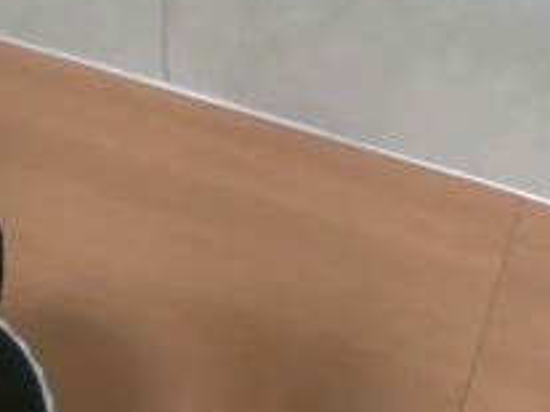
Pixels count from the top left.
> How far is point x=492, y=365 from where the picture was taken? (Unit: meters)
0.548 meters
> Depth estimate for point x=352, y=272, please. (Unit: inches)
23.7 inches
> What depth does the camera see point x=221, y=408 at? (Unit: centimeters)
51.0 centimeters
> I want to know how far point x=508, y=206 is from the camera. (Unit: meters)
0.666 meters
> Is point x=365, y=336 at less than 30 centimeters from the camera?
no
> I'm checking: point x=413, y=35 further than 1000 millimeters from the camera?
no
